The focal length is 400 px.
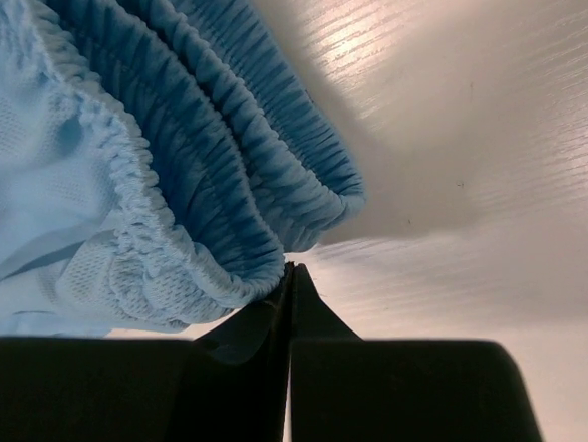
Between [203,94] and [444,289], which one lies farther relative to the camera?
[444,289]

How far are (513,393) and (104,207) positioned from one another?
15.6 cm

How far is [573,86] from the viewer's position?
0.101 meters

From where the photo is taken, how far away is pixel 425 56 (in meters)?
0.110

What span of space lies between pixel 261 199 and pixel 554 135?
0.290 feet

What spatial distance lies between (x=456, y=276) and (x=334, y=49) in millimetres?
90

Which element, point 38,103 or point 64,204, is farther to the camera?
point 64,204

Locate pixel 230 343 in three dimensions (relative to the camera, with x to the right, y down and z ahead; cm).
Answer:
(-1.2, 2.4, 7.7)

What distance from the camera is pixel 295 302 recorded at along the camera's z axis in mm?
104

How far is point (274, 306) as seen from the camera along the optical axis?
10.1 cm

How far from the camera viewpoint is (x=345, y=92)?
123 millimetres

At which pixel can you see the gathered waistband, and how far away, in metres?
(182,185), 0.130 metres

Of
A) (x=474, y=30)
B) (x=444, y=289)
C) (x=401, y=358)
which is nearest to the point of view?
(x=401, y=358)

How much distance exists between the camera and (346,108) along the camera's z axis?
126mm

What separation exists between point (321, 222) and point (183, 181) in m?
0.047

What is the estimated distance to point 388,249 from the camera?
0.483 ft

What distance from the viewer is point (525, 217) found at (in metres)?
0.123

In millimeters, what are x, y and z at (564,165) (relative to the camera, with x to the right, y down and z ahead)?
(79, -16, 111)
